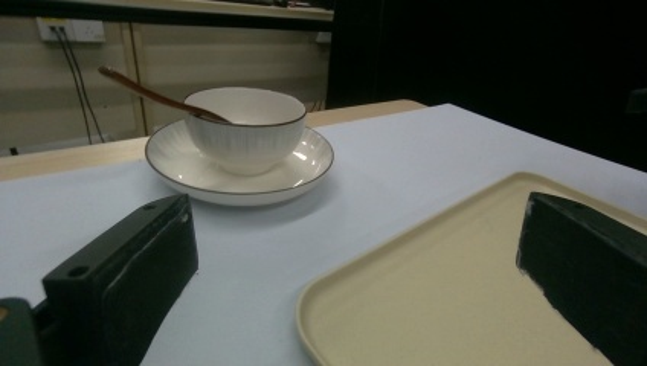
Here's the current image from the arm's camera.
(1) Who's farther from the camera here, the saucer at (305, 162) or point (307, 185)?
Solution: saucer at (305, 162)
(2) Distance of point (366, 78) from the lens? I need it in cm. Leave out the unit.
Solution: 159.2
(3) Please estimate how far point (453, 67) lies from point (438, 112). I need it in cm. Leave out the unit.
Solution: 87.3
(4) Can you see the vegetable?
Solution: No.
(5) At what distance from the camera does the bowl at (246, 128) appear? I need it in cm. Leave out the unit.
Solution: 26.9
